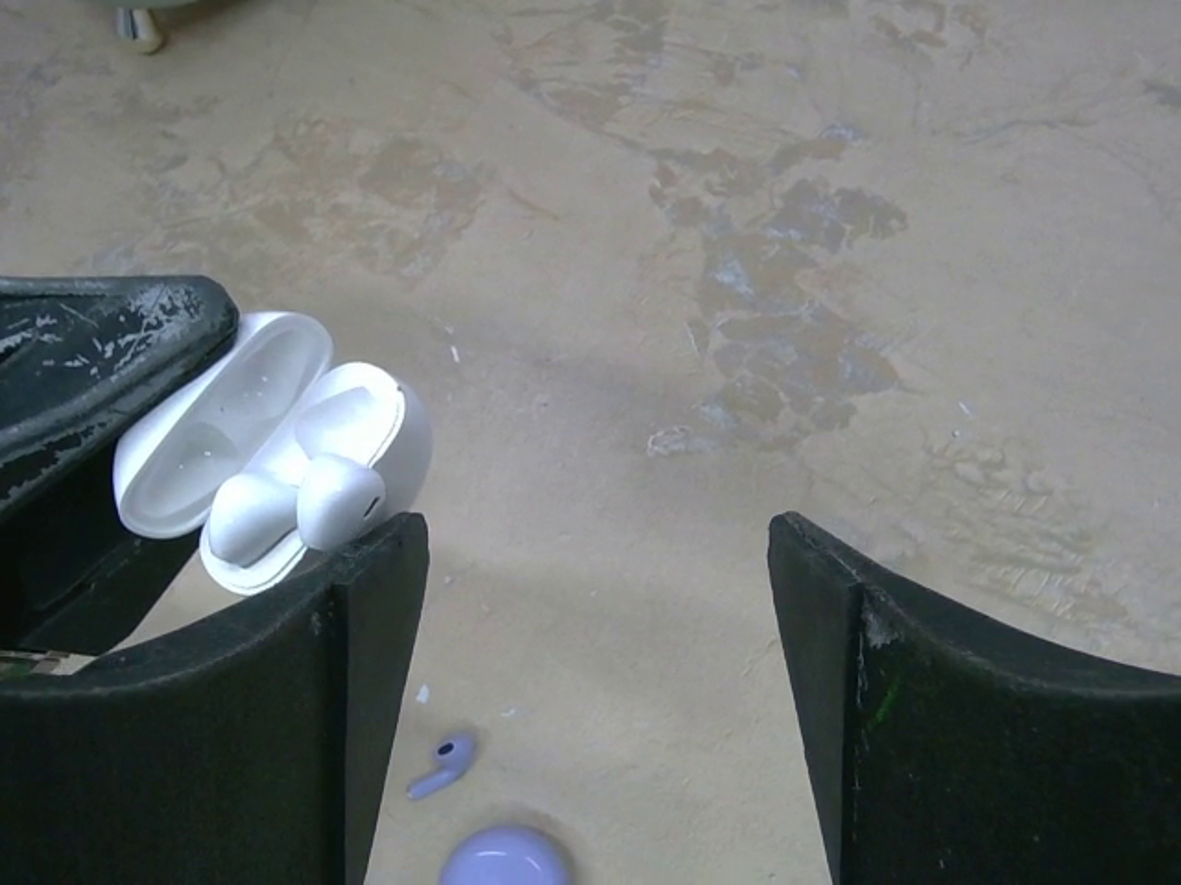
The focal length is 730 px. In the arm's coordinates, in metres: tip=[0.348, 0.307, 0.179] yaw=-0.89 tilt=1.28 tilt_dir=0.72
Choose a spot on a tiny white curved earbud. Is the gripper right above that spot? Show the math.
Tiny white curved earbud: at (342, 493)
Where the gripper would land: (648, 637)
Error right in the picture ≈ -0.040 m
Error up in the picture ≈ -0.001 m
Picture right, in the arm's axes = (cos(yaw), sin(yaw)) = (cos(-0.89), sin(-0.89)) = (0.629, -0.777)
Picture up, in the arm's axes = (-sin(yaw), cos(yaw)) = (0.777, 0.629)
Move = error right × picture right + error up × picture up = -0.040 × (0.629, -0.777) + (-0.001) × (0.777, 0.629) = (-0.026, 0.030) m
Target = tip + move = (0.348, 0.307) + (-0.026, 0.030) = (0.322, 0.337) m
Distance to move = √((-0.026)² + 0.030²) = 0.040 m
Lined up (within 0.02 m)? 0.040 ≥ 0.02, so no
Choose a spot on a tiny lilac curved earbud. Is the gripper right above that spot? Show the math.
Tiny lilac curved earbud: at (456, 751)
Where the gripper would land: (648, 637)
Error right in the picture ≈ -0.076 m
Error up in the picture ≈ -0.044 m
Picture right, in the arm's axes = (cos(yaw), sin(yaw)) = (cos(-0.89), sin(-0.89)) = (0.629, -0.777)
Picture up, in the arm's axes = (-sin(yaw), cos(yaw)) = (0.777, 0.629)
Move = error right × picture right + error up × picture up = -0.076 × (0.629, -0.777) + (-0.044) × (0.777, 0.629) = (-0.082, 0.031) m
Target = tip + move = (0.348, 0.307) + (-0.082, 0.031) = (0.266, 0.338) m
Distance to move = √((-0.082)² + 0.031²) = 0.088 m
Lined up (within 0.02 m)? 0.088 ≥ 0.02, so no
